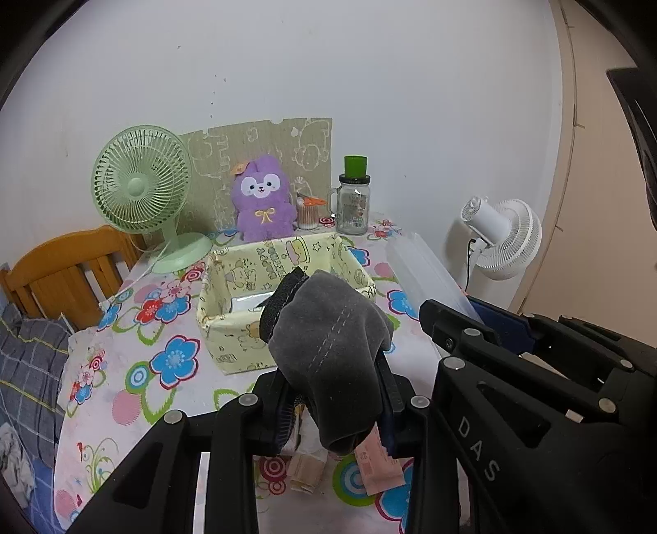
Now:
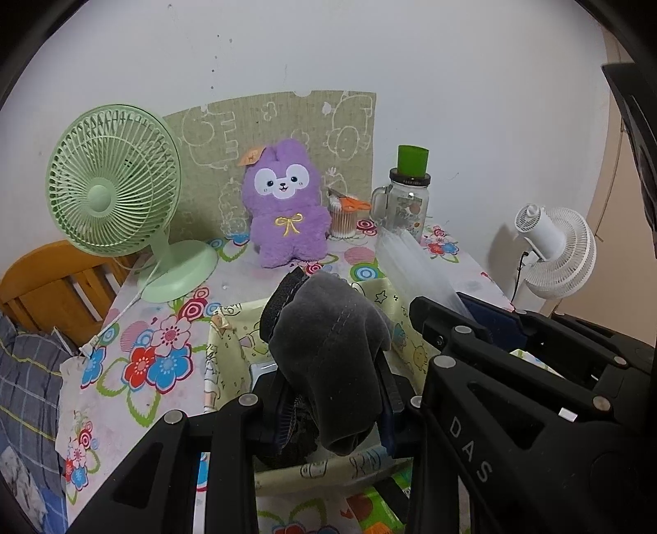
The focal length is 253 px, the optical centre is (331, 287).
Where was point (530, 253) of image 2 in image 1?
[477, 240]
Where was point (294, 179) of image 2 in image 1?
[269, 184]
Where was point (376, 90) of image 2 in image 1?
[333, 115]
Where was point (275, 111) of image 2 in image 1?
[256, 135]
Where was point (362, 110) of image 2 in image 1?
[321, 131]
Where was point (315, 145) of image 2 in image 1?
[286, 160]
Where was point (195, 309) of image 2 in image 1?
[195, 274]
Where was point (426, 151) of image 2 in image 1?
[365, 158]
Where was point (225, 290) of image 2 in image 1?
hidden
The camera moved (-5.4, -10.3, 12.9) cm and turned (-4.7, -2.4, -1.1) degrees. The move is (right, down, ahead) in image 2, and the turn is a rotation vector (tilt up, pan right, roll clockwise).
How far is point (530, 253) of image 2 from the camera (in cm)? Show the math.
Match in image 1: (477, 240)
Lens distortion: too large to triangulate
Depth by eye ~ 53.0 cm
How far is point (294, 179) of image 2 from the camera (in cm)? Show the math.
Match in image 1: (269, 184)
Lens distortion: too large to triangulate
Depth by eye ~ 38.2 cm
